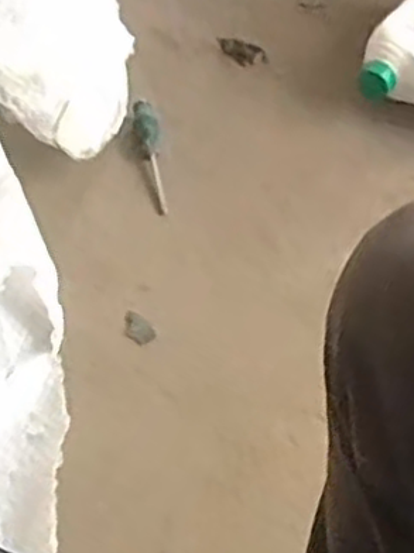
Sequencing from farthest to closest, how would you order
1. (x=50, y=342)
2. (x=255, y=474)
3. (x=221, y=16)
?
(x=221, y=16)
(x=50, y=342)
(x=255, y=474)

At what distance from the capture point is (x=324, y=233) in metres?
1.040

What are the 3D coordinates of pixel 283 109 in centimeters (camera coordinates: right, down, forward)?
(10.4, -22.8, 121.4)

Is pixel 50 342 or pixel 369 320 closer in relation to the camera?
pixel 369 320

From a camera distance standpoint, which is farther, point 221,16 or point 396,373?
point 221,16

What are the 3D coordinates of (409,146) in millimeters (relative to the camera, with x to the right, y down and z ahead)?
(264, -171, 1161)

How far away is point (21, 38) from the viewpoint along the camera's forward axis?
117.6 centimetres

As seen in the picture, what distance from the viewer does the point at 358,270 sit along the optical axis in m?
0.374

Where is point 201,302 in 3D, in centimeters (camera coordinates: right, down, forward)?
(-0.6, 2.9, 97.1)

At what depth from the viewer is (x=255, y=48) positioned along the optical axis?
1.283 m

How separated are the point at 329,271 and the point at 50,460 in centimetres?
38.1

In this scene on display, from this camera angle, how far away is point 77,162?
1089mm

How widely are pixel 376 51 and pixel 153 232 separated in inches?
15.46

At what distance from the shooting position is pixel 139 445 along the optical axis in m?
0.835

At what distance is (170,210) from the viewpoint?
106.0 centimetres

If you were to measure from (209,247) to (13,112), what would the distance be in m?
0.309

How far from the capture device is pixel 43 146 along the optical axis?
1104 mm

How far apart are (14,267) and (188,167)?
0.912 ft

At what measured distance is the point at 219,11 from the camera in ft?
4.421

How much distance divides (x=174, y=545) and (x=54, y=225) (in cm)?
41.0

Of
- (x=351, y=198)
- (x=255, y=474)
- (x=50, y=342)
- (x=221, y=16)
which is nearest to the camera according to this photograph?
(x=255, y=474)

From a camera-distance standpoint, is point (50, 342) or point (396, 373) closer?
point (396, 373)

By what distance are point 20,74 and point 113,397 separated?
0.473 m
